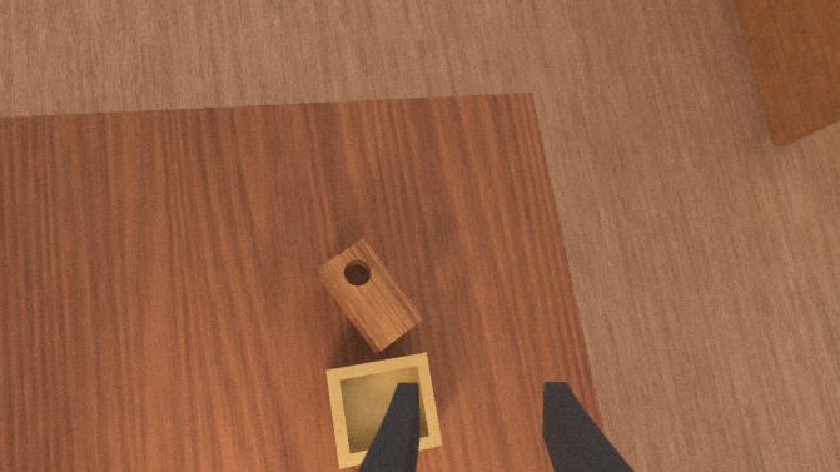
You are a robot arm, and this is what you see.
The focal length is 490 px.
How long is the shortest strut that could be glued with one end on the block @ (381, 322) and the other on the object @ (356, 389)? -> 0.7 cm
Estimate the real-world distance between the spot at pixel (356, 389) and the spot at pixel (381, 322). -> 7.6 cm
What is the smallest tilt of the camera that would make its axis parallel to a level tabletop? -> 72 deg
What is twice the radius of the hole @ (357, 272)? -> 2.1 cm
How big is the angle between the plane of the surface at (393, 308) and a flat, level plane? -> 0 deg
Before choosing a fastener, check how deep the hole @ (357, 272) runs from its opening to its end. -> 2.0 cm
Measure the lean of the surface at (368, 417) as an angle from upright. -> 90 deg
